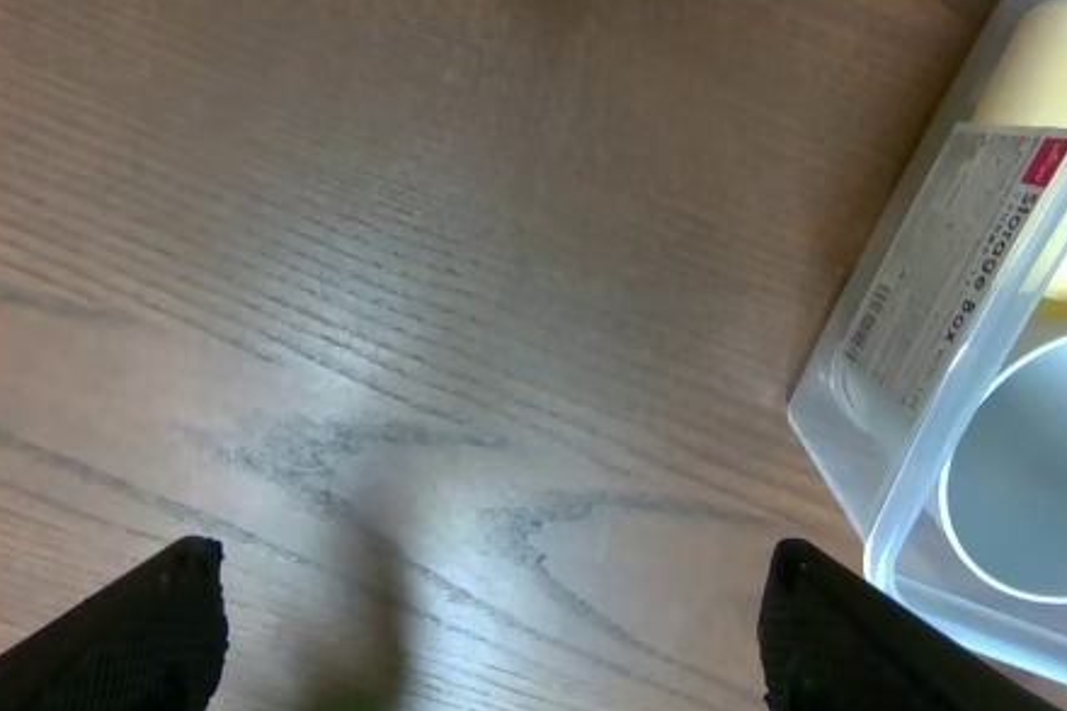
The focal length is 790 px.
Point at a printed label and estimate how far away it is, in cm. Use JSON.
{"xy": [995, 168], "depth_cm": 20.9}
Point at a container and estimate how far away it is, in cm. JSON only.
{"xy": [915, 411], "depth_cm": 19.9}
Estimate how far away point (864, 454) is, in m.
0.219
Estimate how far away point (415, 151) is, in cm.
26.5
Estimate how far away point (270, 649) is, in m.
0.321
